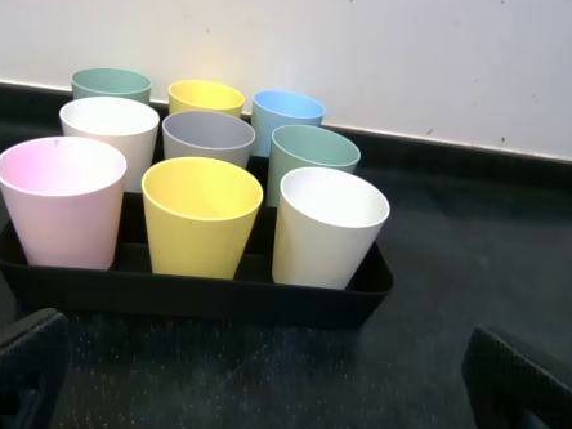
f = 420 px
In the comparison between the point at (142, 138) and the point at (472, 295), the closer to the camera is the point at (142, 138).
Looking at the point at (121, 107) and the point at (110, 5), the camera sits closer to the point at (121, 107).
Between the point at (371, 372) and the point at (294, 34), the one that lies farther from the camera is the point at (294, 34).
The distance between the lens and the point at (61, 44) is 42 cm.
